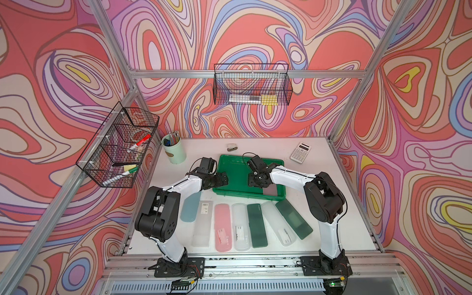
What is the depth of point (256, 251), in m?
0.798
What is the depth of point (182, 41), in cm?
82.6
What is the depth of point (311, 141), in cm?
123.8
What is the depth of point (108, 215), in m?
0.786
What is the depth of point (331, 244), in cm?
60.6
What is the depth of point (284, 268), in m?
0.756
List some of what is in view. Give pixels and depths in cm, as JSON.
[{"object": "green pen cup", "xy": [172, 145], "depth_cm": 100.4}, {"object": "pink pencil case", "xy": [223, 212], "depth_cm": 90.6}, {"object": "base rail with electronics", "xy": [224, 274], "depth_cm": 73.5}, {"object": "clear frosted pencil case", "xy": [201, 236], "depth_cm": 83.5}, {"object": "white scientific calculator", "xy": [301, 151], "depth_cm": 114.1}, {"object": "white translucent pencil case", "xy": [241, 239], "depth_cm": 81.1}]
